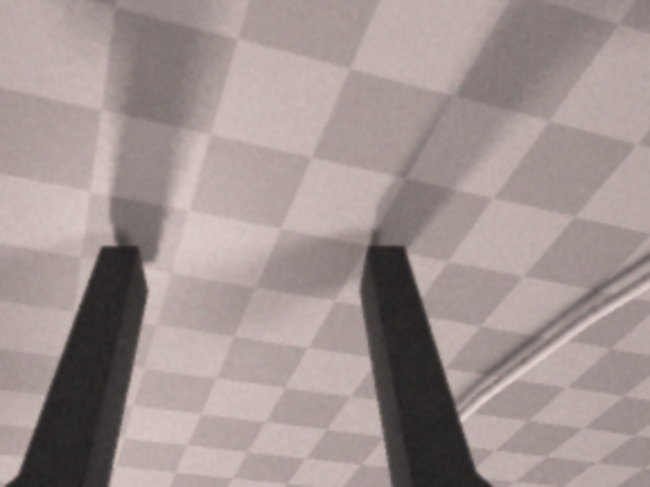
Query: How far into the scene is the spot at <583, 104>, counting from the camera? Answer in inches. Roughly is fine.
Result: Somewhere near 4 inches.
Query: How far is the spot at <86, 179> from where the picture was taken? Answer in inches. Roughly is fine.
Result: Around 4 inches.
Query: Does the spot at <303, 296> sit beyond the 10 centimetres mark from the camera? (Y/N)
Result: Y
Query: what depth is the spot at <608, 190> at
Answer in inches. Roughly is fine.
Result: It's roughly 5 inches from the lens.
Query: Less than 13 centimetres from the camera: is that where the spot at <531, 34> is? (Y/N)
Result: Y
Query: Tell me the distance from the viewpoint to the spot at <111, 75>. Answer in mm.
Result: Maybe 96 millimetres.
